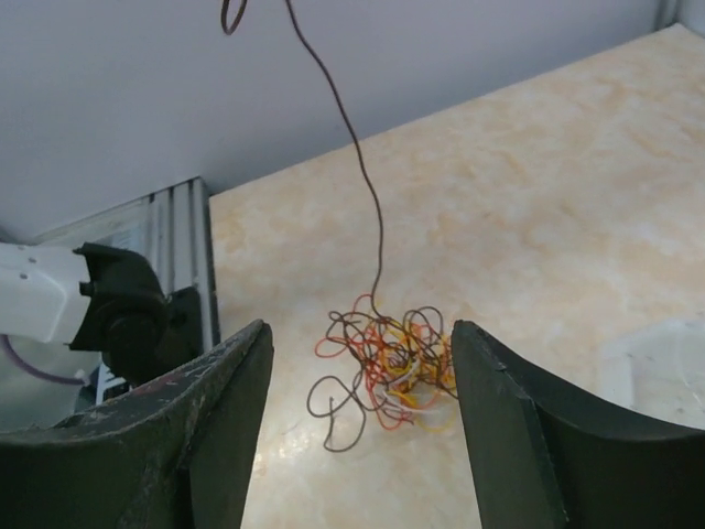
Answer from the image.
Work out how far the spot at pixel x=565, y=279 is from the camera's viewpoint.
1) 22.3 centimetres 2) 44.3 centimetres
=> 2
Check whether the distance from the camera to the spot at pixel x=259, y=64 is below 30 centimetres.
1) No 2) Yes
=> 1
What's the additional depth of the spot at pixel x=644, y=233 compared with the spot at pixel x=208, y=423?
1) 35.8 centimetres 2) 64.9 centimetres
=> 1
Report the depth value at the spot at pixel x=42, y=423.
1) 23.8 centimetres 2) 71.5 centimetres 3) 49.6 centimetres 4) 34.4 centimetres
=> 3
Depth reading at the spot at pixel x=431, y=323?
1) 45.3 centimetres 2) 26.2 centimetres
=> 1
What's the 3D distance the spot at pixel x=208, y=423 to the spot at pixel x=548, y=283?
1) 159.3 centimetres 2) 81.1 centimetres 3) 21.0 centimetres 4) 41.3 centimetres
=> 4
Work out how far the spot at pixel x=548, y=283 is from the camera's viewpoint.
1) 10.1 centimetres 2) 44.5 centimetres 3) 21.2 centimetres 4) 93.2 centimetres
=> 2
